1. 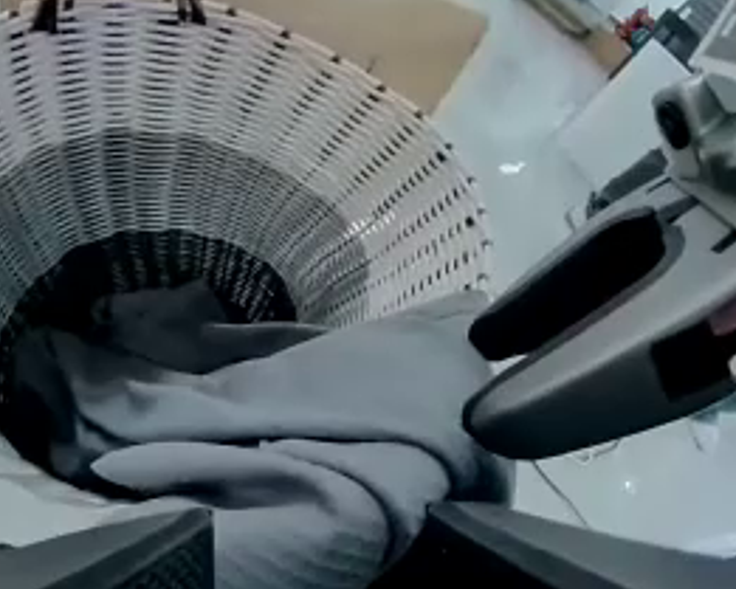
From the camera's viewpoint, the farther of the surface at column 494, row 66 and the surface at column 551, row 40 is the surface at column 551, row 40.
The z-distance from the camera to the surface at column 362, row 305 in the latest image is 40.3 cm.
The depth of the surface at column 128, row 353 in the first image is 40.6 cm.
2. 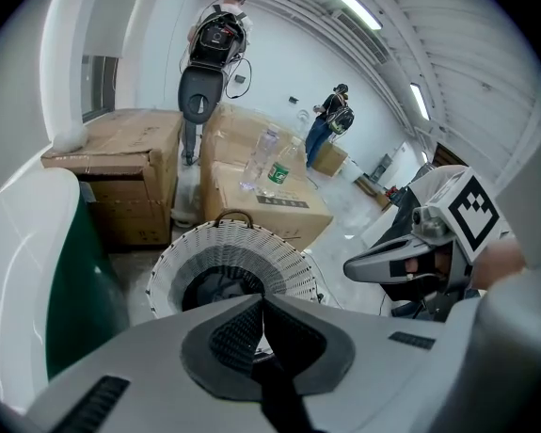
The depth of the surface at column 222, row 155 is 57.8 cm.
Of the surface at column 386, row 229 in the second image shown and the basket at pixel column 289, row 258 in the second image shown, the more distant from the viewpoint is the surface at column 386, row 229 in the second image shown.
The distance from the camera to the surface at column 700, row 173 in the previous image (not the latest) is 12.8 cm.
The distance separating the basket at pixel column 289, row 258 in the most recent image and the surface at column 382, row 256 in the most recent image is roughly 36.4 cm.
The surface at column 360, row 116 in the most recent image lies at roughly 281.1 cm from the camera.
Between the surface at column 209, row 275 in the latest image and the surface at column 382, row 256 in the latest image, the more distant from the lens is the surface at column 209, row 275 in the latest image.
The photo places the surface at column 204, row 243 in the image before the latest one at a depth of 50.4 cm.
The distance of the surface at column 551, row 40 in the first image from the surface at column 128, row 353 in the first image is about 384.6 cm.
